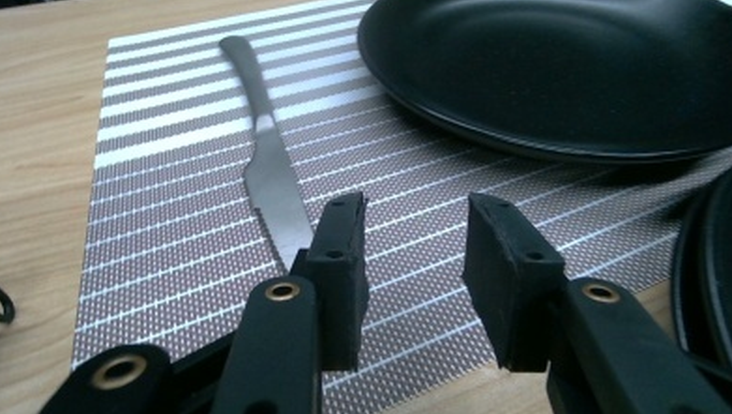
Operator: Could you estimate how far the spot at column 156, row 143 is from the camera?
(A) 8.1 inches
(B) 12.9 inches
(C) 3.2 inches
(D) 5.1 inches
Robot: A
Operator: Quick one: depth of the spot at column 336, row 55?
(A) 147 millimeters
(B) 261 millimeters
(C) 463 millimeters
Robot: B
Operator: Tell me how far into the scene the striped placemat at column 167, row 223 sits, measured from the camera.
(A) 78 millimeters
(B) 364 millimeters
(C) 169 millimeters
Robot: C
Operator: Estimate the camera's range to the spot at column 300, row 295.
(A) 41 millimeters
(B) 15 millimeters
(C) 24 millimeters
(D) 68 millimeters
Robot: D
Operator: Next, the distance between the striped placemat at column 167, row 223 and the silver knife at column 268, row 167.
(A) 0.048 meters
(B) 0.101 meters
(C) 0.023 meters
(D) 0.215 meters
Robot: A
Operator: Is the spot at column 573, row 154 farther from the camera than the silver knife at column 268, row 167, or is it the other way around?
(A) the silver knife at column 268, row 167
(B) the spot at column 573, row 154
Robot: A
